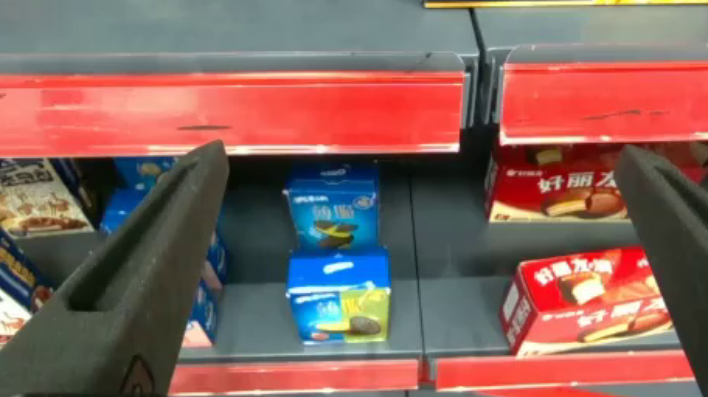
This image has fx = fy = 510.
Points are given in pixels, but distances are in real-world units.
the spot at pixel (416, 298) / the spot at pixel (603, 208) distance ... 26.6 cm
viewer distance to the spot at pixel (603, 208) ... 62.8 cm
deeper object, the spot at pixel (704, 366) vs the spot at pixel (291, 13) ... the spot at pixel (291, 13)
